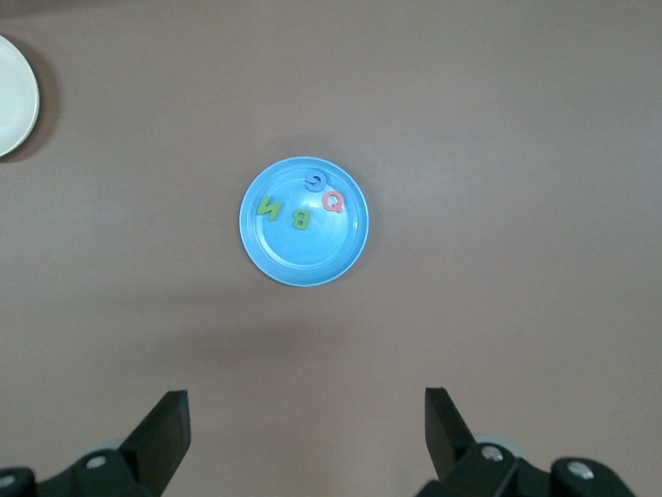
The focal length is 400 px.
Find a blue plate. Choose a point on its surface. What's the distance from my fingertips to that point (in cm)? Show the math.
Where the fingertips would meet: pixel (307, 396), depth: about 16.4 cm
Blue plate: pixel (280, 250), depth: about 63.4 cm
Forward = object depth - fingertip depth = 63.4 - 16.4 = 47.0 cm
Right of the fingertips: about -7.2 cm
Down from the fingertips: about -6.0 cm
Distance = sqrt(forward^2 + right^2 + down^2) = sqrt(47.0^2 + (-7.2)^2 + (-6.0)^2) = 47.9 cm
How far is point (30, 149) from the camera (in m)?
0.629
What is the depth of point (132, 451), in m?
0.113
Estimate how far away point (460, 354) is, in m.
0.649
